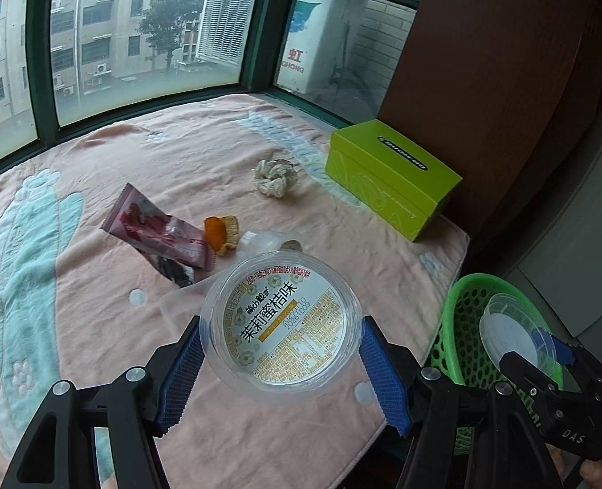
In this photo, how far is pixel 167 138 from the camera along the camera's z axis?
0.464 metres

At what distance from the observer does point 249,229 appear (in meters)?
0.348

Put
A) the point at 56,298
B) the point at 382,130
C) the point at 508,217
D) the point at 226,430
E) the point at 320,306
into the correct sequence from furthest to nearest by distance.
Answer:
the point at 508,217 → the point at 382,130 → the point at 56,298 → the point at 226,430 → the point at 320,306

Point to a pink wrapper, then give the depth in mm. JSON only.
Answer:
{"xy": [157, 233], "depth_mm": 262}

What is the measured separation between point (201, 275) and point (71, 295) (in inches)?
6.13

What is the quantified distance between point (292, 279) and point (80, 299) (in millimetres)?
254

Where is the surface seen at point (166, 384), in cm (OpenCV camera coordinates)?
(-3.8, 4.1, 6.5)

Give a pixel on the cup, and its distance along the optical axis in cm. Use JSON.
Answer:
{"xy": [282, 327], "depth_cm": 11.4}

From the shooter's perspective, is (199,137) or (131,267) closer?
(131,267)

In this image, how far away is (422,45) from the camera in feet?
1.204

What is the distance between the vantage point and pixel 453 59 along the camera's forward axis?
0.347 m

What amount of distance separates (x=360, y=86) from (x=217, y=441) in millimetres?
1281

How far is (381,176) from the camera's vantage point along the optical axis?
40.3cm

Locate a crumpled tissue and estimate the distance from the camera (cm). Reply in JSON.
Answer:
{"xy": [275, 177], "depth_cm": 38.9}

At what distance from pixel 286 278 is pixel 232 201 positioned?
281mm

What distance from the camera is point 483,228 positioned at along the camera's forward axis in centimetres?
46.9

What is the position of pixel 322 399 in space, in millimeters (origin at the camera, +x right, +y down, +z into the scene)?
(22, 143, 225)

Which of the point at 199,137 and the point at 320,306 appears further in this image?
the point at 199,137

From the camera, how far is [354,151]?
1.369 feet

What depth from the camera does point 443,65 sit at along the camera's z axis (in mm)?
364

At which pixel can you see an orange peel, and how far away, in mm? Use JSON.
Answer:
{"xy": [217, 233], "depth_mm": 300}

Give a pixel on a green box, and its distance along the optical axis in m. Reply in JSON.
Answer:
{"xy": [388, 180], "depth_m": 0.394}

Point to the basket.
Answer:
(455, 318)
